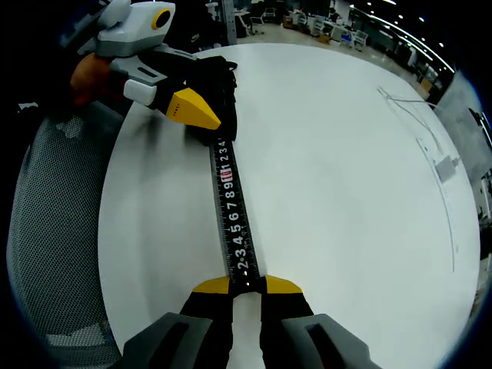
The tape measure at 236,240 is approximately 2.2 centimetres in width.
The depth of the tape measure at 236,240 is 11.4 centimetres.
